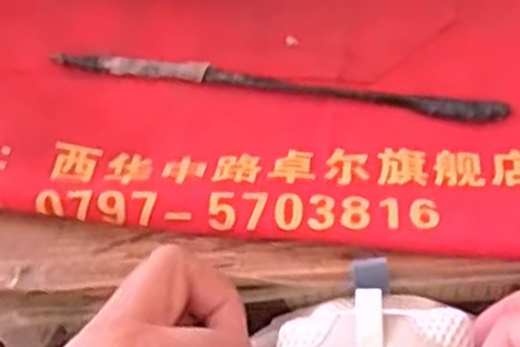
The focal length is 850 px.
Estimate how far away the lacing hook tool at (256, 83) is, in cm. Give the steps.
Edge pixels: (52, 57), (511, 115)
Actual span parallel to the image plane ≈ 23.8 cm
Span in pixels = sqrt((511 - 52)^2 + (115 - 57)^2) = 463 px
Distance from the camera = focal length * actual span / span in pixels = 850 * 23.8 / 463 = 43.7 cm
